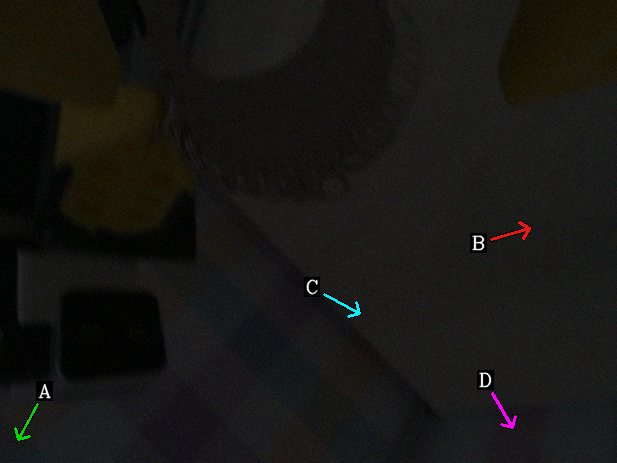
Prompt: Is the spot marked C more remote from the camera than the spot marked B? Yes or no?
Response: Yes.

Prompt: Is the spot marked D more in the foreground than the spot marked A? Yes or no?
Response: No.

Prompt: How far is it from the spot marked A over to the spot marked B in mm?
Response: 661 mm.

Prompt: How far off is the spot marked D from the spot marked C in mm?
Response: 287 mm.

